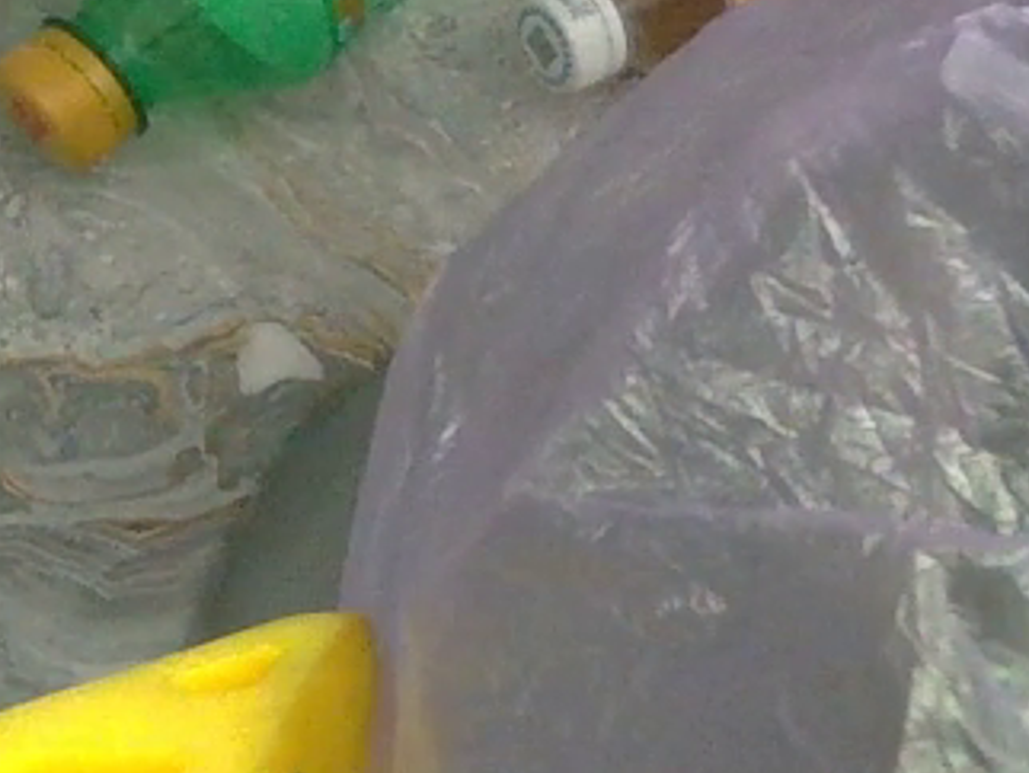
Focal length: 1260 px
Prompt: How broad is the orange cap at (62, 94), in inches? Roughly is fine.
Response: About 1 in.

Prompt: distance camera the orange cap at (62, 94)
(Unit: inches) Roughly is fine.
Response: About 11 in.

